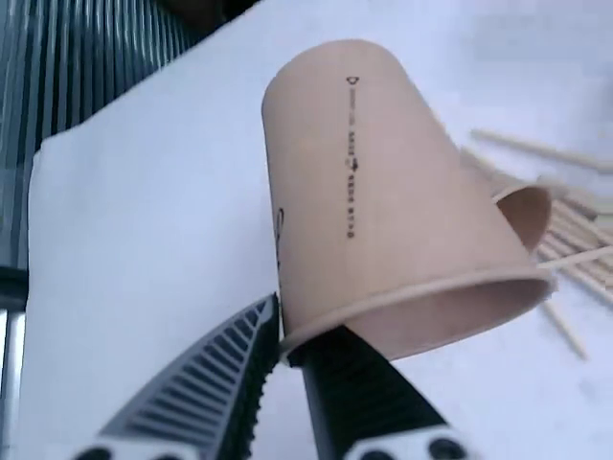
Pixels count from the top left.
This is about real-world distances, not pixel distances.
How distant is pixel (119, 144) from pixel (484, 325)? Answer in a sentence.

The distance is about 46.1cm.

How distant is pixel (230, 195) from pixel (557, 141)? Answer in a sentence.

The distance is about 26.3cm.

How distant is pixel (502, 42) from pixel (28, 135)? Answer in a sentence.

The distance is about 63.0cm.

Compare pixel (28, 135) with pixel (119, 144): which one is closer to the camera? Tell me briefly.

pixel (119, 144)

Determine whether pixel (502, 42) or pixel (230, 195) is closer to the camera. Answer in a sentence.

The closer one is pixel (502, 42).

Find the depth of pixel (557, 141). Tell me briefly.

Approximately 27.7cm.

Pixel (484, 325) is how far from the camera? Answer in a sentence.

It's roughly 15.2cm from the lens.

